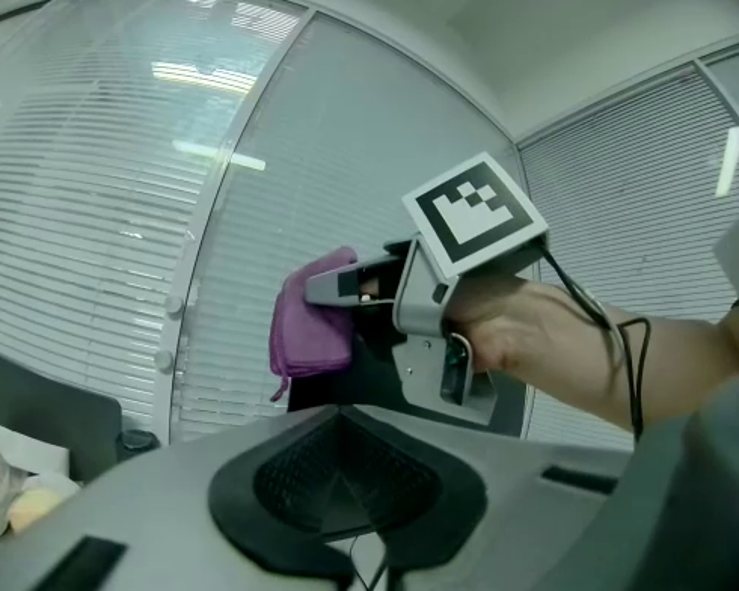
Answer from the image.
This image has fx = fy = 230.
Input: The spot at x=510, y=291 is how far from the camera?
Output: It's about 13.3 centimetres away.
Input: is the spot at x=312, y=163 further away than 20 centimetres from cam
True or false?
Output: true
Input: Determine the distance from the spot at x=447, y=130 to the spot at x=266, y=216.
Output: About 82.0 centimetres, straight-line.
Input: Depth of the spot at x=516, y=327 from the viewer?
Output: Close to 13.0 centimetres.
